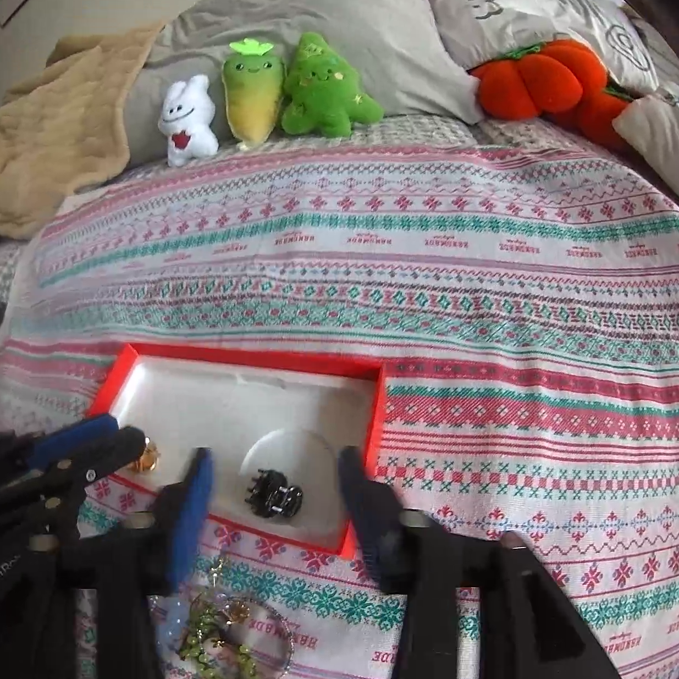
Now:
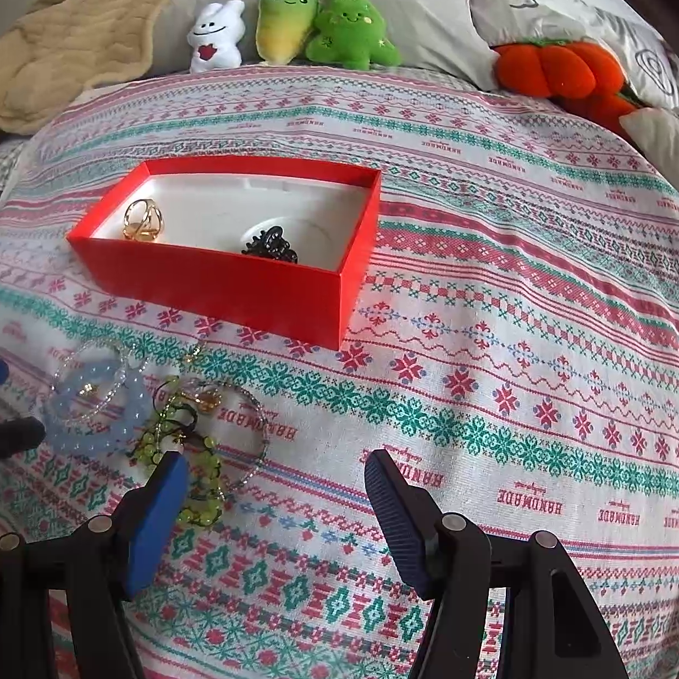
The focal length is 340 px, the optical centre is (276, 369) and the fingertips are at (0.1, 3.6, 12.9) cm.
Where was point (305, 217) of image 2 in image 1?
[307, 427]
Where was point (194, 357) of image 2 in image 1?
[219, 569]
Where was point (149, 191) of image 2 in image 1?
[141, 376]
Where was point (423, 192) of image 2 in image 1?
[433, 332]
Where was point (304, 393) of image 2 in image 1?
[322, 606]
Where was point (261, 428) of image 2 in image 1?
[287, 638]
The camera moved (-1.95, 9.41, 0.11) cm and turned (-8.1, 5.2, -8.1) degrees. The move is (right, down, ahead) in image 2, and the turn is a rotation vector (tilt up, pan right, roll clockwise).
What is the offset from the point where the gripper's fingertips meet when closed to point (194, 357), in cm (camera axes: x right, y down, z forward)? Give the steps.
Same point in image 1: (219, 569)
Lens distortion: too large to triangulate
Depth ≈ 18.5 cm
Right of the camera = (x - centre x) × depth / focal length = (194 - 276) × 18.5 / 340 = -4.5 cm
Down from the camera = (y - centre y) × depth / focal length = (357 - 369) × 18.5 / 340 = -0.7 cm
Offset = (right, down, depth) - fingertips = (-4.5, -0.7, 18.5) - (0.1, 3.6, 12.9) = (-4.6, -4.3, 5.6) cm
Between the fingers? no
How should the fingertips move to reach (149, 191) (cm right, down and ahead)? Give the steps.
Same point in image 1: (141, 376)
Lens distortion: too large to triangulate
Depth ≈ 21.7 cm
Right of the camera ≈ -9.5 cm
Down from the camera ≈ -13.4 cm
Offset = (right, down, depth) - fingertips = (-9.5, -13.4, 21.7) - (0.1, 3.6, 12.9) = (-9.6, -17.0, 8.8) cm
Between the fingers? no
